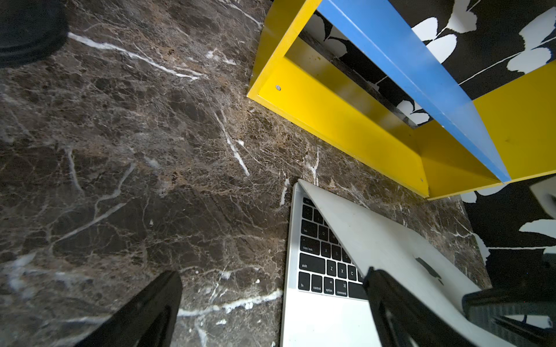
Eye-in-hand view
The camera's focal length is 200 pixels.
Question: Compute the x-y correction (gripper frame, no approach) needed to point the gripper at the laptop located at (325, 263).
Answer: The sideways and vertical offset from the gripper's axis to the laptop located at (325, 263) is 0.065 m right and 0.120 m down.

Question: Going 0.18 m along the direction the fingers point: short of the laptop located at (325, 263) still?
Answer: Nope.

